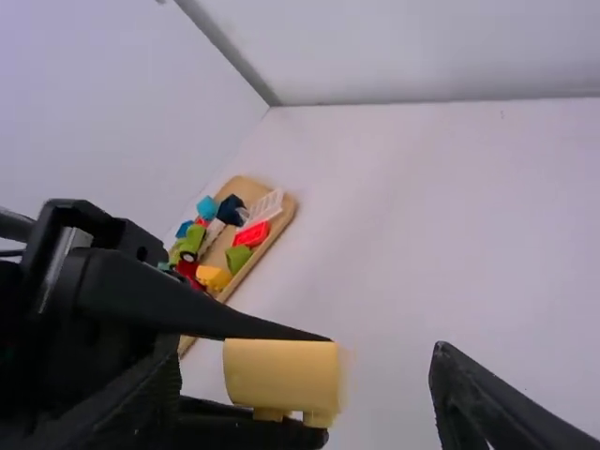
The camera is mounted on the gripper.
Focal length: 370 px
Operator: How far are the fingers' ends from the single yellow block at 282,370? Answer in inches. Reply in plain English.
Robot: The distance separating the single yellow block at 282,370 from the fingertips is 0.4 in.
